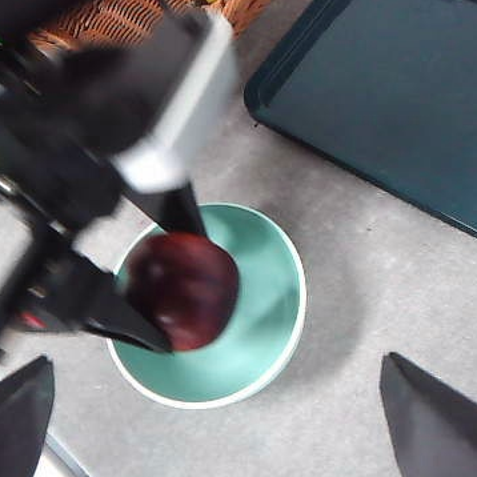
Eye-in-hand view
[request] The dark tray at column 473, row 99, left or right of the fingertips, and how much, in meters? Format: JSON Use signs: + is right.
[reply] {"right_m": 0.166}
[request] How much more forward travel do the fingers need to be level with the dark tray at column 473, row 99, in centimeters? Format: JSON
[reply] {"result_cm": 29.1}
